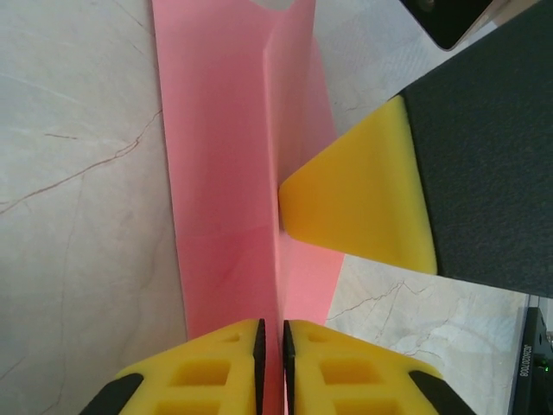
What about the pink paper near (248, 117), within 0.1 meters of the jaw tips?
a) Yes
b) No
a

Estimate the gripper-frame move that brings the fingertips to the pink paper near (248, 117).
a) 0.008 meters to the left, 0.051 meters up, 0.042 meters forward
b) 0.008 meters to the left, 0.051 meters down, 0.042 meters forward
a

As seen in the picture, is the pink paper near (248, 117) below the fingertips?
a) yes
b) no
b

